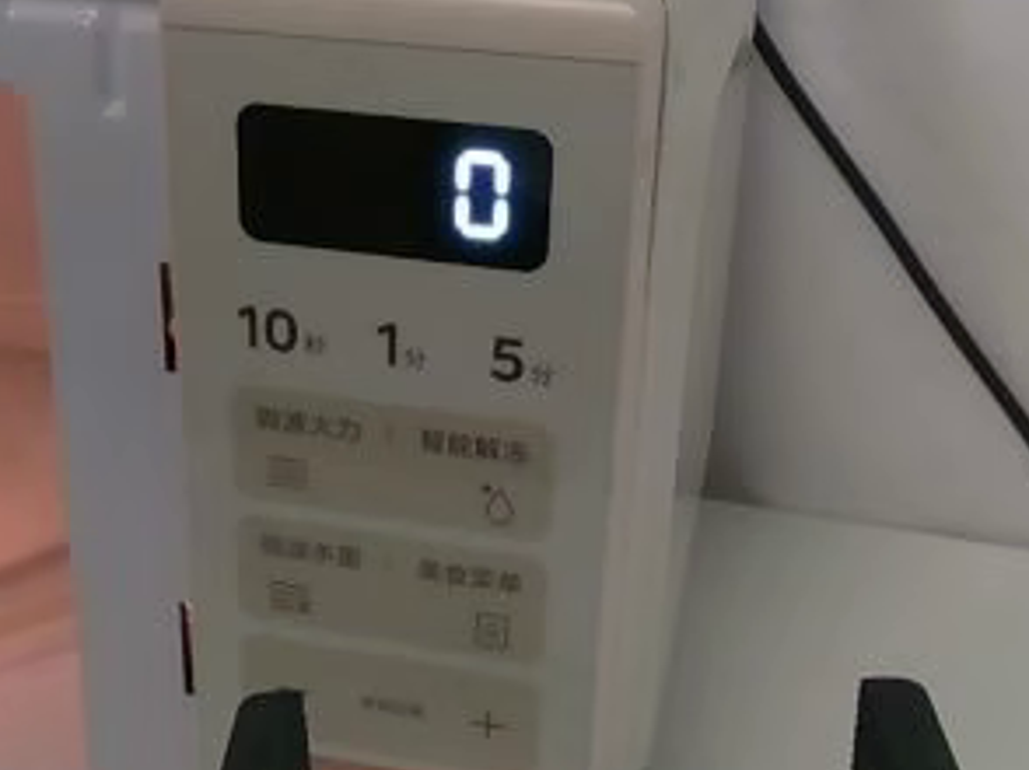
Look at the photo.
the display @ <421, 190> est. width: 0.023 m
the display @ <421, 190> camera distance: 0.221 m
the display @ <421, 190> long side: 0.051 m
